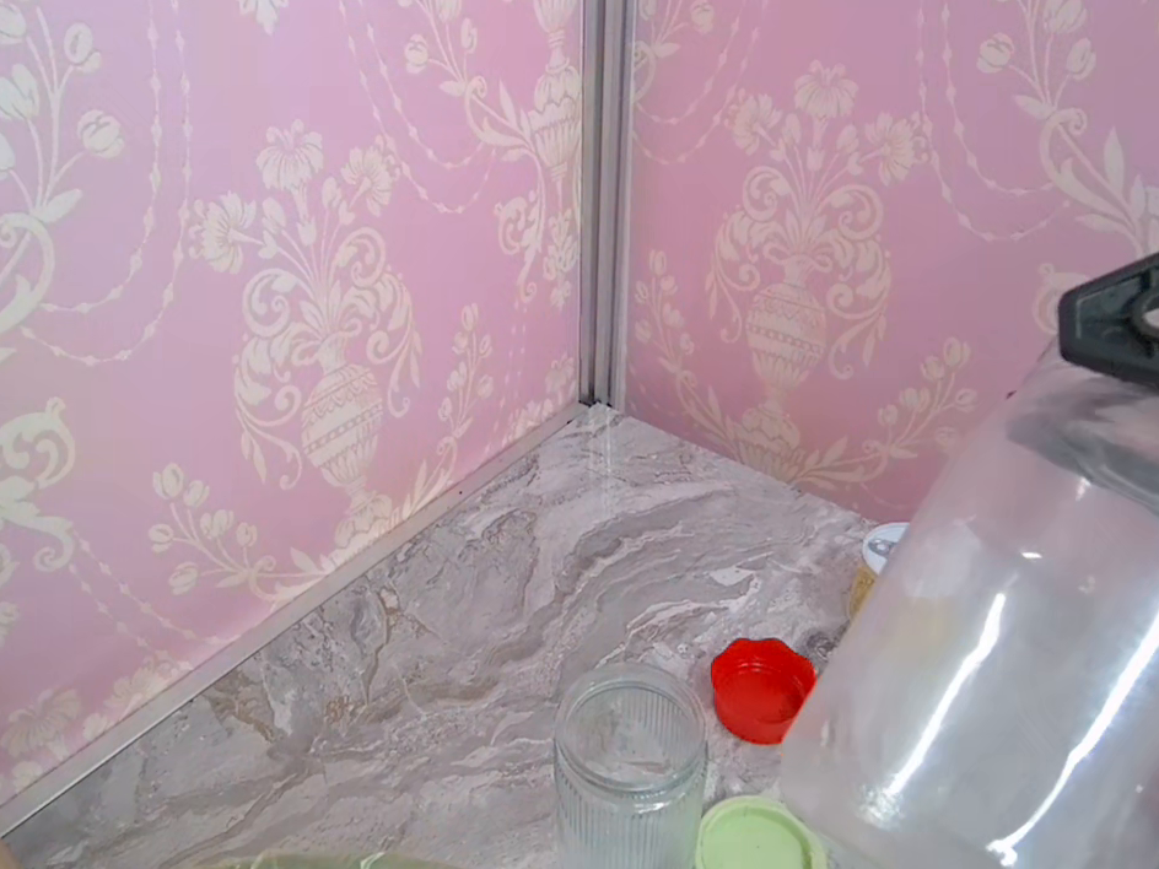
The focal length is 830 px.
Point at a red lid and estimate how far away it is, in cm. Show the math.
Pixel: (761, 690)
Opposite edges: (729, 732), (782, 642)
Size in the image = √((782 − 729)² + (732 − 642)²) = 104 px
True size ≈ 7.4 cm
Distance from the camera = focal length × true size / size in the image = 830 × 7.4 / 104 = 59.1 cm
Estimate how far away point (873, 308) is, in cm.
71.0
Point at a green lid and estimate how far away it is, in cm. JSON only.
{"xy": [761, 862], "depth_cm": 49.5}
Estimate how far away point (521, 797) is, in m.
0.540
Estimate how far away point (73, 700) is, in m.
0.572
